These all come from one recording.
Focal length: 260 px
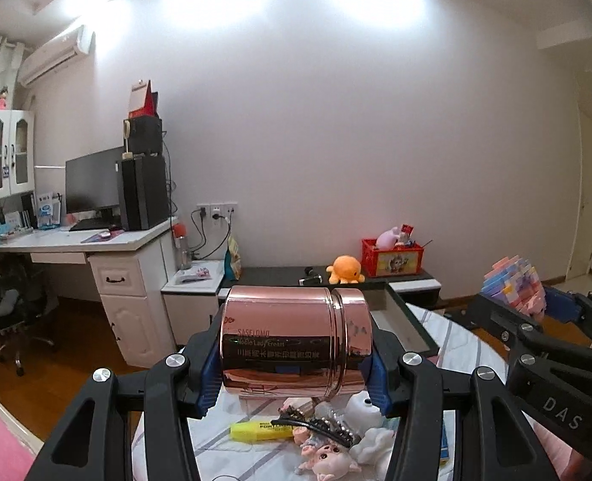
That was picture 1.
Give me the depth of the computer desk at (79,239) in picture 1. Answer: 1.00 metres
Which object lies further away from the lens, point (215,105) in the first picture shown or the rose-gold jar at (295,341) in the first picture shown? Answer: Point (215,105) in the first picture shown
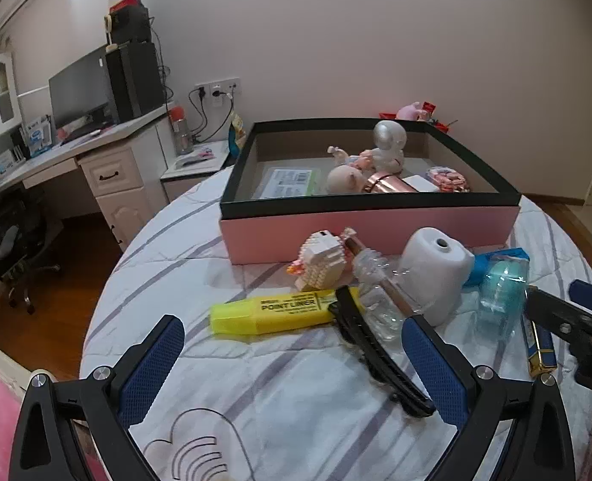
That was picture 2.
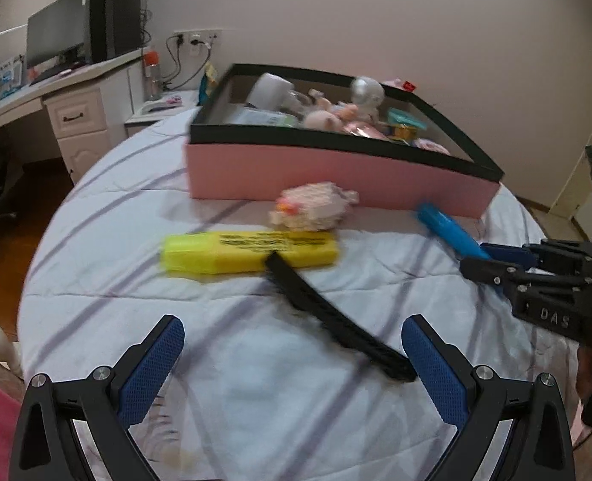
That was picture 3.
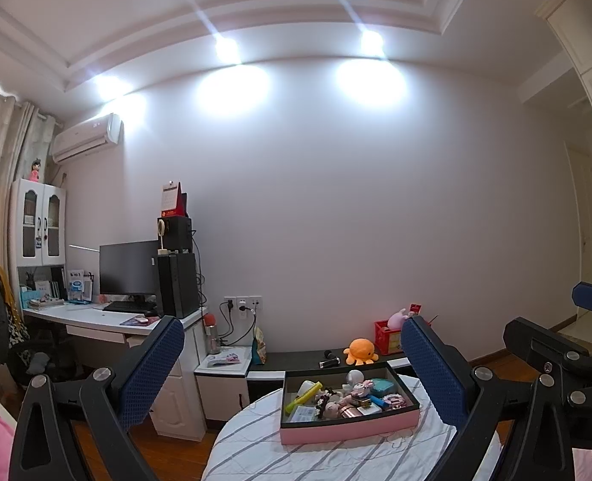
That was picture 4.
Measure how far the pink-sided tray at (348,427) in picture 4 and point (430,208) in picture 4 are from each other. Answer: 1.62 metres
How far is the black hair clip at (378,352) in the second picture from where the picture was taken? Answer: 0.13 metres
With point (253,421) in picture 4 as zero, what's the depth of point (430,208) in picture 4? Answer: 1.18 metres
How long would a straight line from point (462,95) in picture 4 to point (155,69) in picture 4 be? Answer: 2.58 metres
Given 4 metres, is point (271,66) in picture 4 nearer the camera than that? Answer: Yes
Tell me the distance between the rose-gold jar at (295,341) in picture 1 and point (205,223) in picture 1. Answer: 1.47 metres
